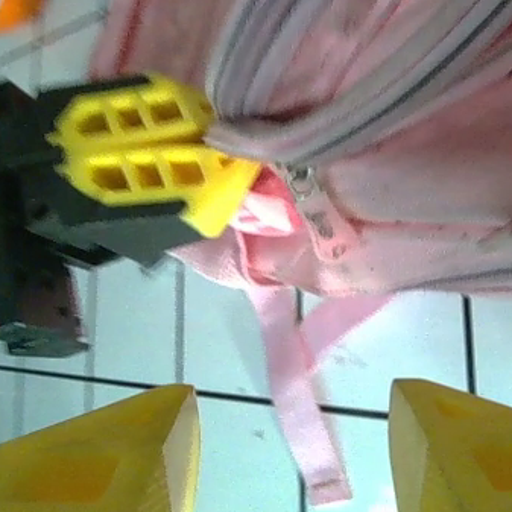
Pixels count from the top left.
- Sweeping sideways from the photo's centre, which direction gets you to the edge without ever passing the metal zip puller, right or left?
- Left
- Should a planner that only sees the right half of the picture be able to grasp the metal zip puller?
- Yes
